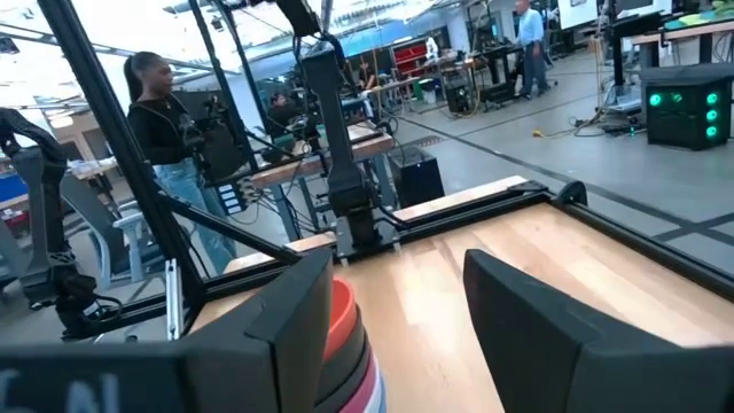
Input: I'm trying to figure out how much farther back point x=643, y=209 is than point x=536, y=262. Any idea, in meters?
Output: 1.77
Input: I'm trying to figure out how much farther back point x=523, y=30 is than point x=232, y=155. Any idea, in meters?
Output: 2.79
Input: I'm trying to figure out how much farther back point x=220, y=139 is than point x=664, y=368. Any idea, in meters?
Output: 2.20
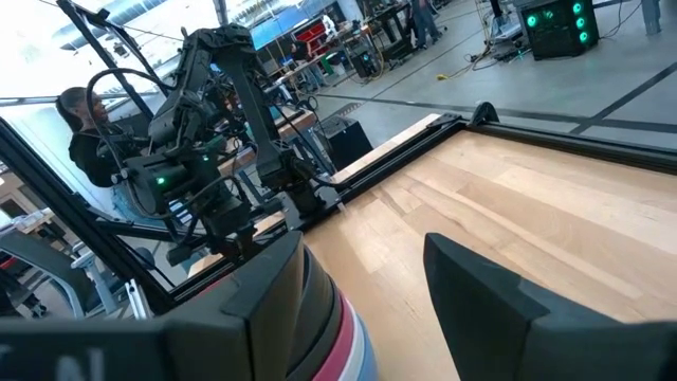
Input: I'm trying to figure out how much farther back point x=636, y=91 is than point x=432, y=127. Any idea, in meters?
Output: 1.35
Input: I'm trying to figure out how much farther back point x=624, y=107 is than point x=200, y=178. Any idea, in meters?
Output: 1.58
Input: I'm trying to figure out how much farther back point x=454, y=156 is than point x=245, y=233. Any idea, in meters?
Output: 0.15
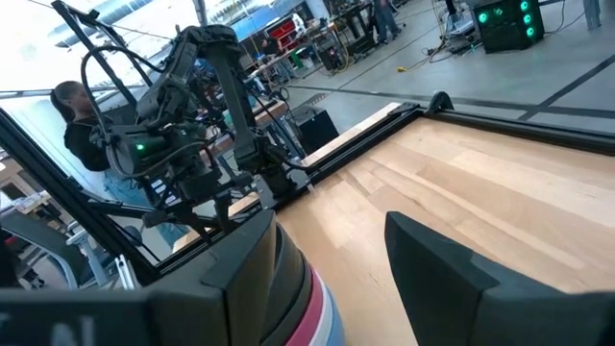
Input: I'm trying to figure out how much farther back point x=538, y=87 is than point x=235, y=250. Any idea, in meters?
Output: 2.27
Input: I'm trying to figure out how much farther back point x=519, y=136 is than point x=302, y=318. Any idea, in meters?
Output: 0.23
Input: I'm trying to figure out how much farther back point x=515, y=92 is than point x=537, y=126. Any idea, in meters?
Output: 1.99
